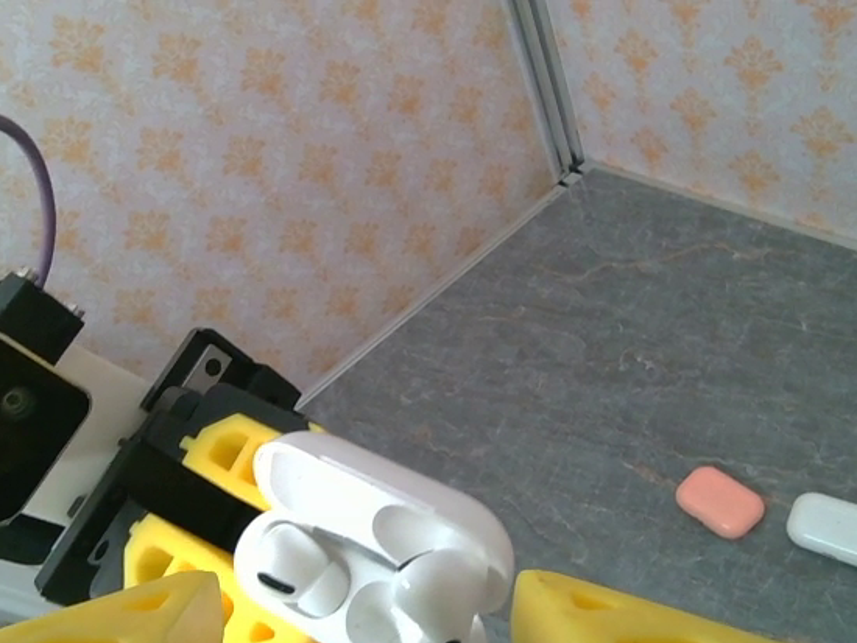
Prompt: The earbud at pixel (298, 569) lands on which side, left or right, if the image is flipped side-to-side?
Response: Right

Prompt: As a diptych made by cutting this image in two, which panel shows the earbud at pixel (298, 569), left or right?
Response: Left

